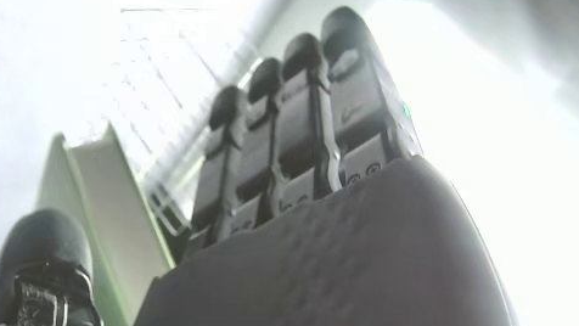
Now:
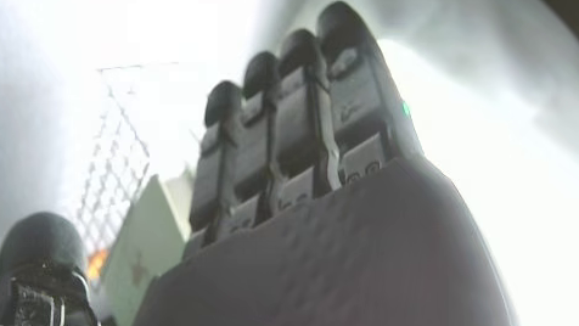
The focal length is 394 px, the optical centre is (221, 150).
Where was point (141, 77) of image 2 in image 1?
[158, 21]
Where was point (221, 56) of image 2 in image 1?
[238, 5]
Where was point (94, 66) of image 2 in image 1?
[114, 5]
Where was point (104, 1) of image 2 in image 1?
out of view
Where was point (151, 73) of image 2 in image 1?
[168, 18]
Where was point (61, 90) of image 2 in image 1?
[77, 30]
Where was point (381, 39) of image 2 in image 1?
out of view
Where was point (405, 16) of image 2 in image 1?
out of view
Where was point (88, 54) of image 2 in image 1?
out of view
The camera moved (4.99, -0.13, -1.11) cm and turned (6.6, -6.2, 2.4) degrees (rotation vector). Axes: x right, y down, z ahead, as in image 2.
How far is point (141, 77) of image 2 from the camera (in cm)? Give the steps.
Same point in image 1: (158, 21)
Lens distortion: small
With the camera's turn undone = (158, 21) rotated by (-6.6, 6.2, -2.4) degrees = (198, 73)
Shift in x = 198 - 141 = 57 px
Pixels from centre = 198 - 221 = -23 px
Depth = (focal length * move right - pixels from centre * move ahead) / shift = (394 * 4.99 - (-23) * (-1.11)) / 57 = (1966.06 - 25.53) / 57 = 1940.53 / 57 = 34.0 cm
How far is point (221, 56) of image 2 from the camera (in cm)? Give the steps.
Same point in image 1: (238, 5)
Lens distortion: small
With the camera's turn undone = (238, 5) rotated by (-6.6, 6.2, -2.4) degrees = (275, 52)
Shift in x = 275 - 221 = 54 px
Pixels from centre = 275 - 221 = 54 px
Depth = (focal length * move right - pixels from centre * move ahead) / shift = (394 * 4.99 - 54 * (-1.11)) / 54 = (1966.06 - (-59.94)) / 54 = 2026 / 54 = 37.5 cm
